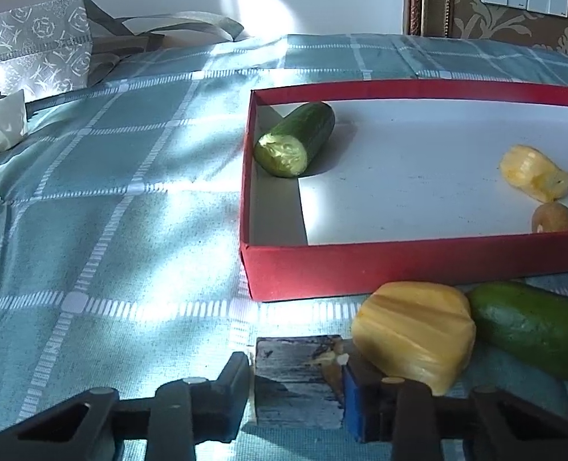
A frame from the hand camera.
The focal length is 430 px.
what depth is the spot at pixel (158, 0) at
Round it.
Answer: roughly 67 centimeters
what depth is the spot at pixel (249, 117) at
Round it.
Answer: roughly 28 centimeters
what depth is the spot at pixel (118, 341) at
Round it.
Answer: roughly 18 centimeters
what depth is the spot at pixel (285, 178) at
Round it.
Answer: roughly 27 centimeters
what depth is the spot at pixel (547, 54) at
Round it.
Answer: roughly 51 centimeters
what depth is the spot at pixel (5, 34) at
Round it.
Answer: roughly 40 centimeters
